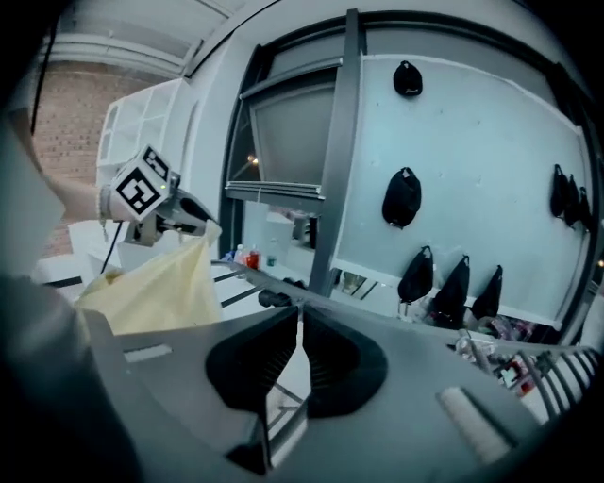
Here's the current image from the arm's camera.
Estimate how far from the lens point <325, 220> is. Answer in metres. Its depth is about 0.605 m.
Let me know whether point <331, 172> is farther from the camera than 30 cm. Yes
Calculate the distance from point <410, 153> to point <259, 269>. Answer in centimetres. About 123.7 cm, straight-line.
